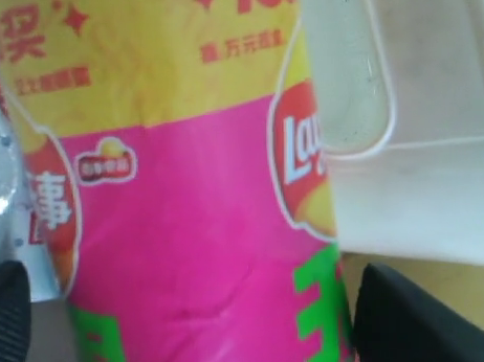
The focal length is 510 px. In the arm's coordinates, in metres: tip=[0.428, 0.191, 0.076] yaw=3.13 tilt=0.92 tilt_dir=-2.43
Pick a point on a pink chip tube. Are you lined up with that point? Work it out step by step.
Pink chip tube: pixel (183, 244)
Where the gripper would land if lowered vertically: (200, 297)
Gap right in the image ≈ -0.023 m
Gap up in the image ≈ 0.011 m
Image right, in the arm's axes = (cos(yaw), sin(yaw)) = (cos(3.13), sin(3.13)) = (-1.000, 0.012)
Image up, in the arm's axes = (-sin(yaw), cos(yaw)) = (-0.012, -1.000)
Move = gap right × image right + gap up × image up = -0.023 × (-1.000, 0.012) + 0.011 × (-0.012, -1.000) = (0.023, -0.011) m
Goal = tip + move = (0.428, 0.191) + (0.023, -0.011) = (0.451, 0.180) m
Length of the move = √(0.023² + (-0.011)²) = 0.025 m
Lined up (within 0.02 m)? 0.025 ≥ 0.02, so no
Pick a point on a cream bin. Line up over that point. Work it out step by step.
Cream bin: pixel (424, 141)
Where the gripper would land if lowered vertically: (200, 297)
Gap right in the image ≈ 0.030 m
Gap up in the image ≈ 0.036 m
Image right, in the arm's axes = (cos(yaw), sin(yaw)) = (cos(3.13), sin(3.13)) = (-1.000, 0.012)
Image up, in the arm's axes = (-sin(yaw), cos(yaw)) = (-0.012, -1.000)
Move = gap right × image right + gap up × image up = 0.030 × (-1.000, 0.012) + 0.036 × (-0.012, -1.000) = (-0.030, -0.036) m
Goal = tip + move = (0.428, 0.191) + (-0.030, -0.036) = (0.398, 0.155) m
Length of the move = √((-0.030)² + (-0.036)²) = 0.047 m
Already lined up (within 0.02 m)? 0.047 ≥ 0.02, so no
